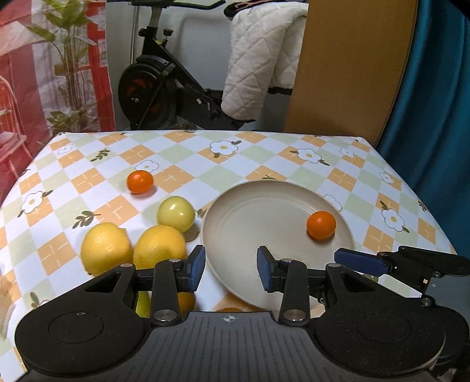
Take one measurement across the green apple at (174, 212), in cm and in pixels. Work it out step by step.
Physical size ~ 4.5 cm
Edges: (159, 206), (194, 220)
Size in pixels = sqrt((194 - 159)**2 + (220 - 206)**2) = 38 px
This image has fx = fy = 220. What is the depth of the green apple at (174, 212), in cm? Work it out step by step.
Distance from the camera = focal length * physical size / size in pixels = 220 * 4.5 / 38 = 26.1 cm
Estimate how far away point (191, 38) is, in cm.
107.8
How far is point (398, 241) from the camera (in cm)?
28.3
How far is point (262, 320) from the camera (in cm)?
5.9
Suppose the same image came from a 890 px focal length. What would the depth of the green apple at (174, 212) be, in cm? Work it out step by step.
Distance from the camera = focal length * physical size / size in pixels = 890 * 4.5 / 38 = 105.4 cm
